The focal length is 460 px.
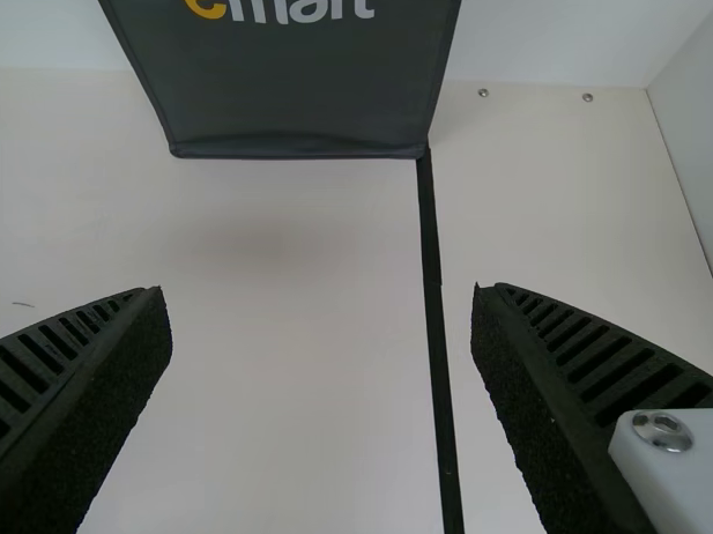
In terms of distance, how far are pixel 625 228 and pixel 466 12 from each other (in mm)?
305

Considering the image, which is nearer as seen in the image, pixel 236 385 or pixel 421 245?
pixel 236 385

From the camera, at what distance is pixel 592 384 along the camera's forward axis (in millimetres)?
77

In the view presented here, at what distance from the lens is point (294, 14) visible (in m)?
0.35

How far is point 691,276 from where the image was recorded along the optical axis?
1.620 ft

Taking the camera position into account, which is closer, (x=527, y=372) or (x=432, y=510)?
(x=527, y=372)

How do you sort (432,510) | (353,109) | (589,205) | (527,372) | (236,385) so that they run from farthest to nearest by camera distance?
1. (589,205)
2. (353,109)
3. (236,385)
4. (432,510)
5. (527,372)

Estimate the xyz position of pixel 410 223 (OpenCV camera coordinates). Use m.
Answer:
(0.060, -0.048, 0.501)

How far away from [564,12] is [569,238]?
0.846 ft

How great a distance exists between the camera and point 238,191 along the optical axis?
1.667 ft

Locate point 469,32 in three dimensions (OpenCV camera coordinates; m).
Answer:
(0.134, -0.278, 0.537)

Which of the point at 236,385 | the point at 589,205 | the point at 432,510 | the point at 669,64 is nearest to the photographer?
the point at 432,510

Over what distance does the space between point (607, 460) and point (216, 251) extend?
0.45 metres

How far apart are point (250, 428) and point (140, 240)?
22.9 cm

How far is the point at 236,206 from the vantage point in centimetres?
49.9

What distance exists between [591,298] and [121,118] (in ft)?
1.89

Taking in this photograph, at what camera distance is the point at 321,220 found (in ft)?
1.63

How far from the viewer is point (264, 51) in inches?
15.31

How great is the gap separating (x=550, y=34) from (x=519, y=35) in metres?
0.04

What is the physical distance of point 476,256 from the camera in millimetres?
488

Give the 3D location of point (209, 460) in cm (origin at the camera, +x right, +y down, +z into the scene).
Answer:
(-12.7, 16.8, 38.9)

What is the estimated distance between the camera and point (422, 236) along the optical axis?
495 millimetres

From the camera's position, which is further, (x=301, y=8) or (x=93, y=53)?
(x=93, y=53)
